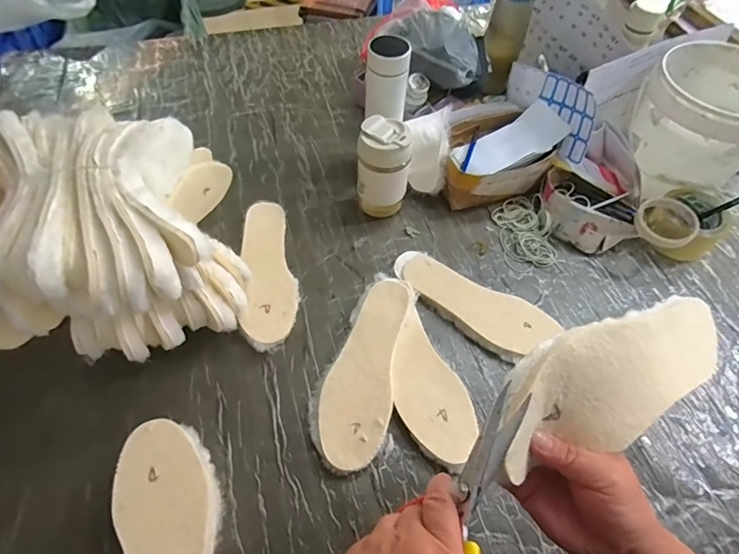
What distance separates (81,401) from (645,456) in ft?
2.306

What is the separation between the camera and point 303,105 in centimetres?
89.0

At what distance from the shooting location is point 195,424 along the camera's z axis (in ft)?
1.774

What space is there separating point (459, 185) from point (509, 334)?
10.34 inches

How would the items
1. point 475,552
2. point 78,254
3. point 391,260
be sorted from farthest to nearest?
1. point 391,260
2. point 78,254
3. point 475,552

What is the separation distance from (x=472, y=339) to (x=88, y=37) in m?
1.323

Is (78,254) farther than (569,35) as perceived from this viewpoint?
No

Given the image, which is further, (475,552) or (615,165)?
(615,165)

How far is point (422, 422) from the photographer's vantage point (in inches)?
21.07

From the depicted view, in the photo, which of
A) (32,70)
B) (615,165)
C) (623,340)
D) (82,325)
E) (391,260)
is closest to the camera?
(623,340)

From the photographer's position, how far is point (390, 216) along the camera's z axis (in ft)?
2.461

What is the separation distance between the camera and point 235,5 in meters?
2.416

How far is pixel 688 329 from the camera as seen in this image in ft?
1.139

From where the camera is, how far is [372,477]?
1.696 feet

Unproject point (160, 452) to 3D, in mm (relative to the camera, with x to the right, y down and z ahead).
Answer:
(-226, 190, 469)

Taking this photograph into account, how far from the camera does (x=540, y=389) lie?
0.936 ft

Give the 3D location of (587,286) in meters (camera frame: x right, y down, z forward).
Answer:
(0.345, 0.015, 0.683)

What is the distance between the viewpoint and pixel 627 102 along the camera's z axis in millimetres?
795

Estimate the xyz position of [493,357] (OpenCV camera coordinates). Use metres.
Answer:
(0.174, 0.113, 0.607)

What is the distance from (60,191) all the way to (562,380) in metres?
0.488

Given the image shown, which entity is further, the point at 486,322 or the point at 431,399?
the point at 486,322

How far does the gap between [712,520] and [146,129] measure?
77.8cm

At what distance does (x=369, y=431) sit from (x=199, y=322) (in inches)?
10.13
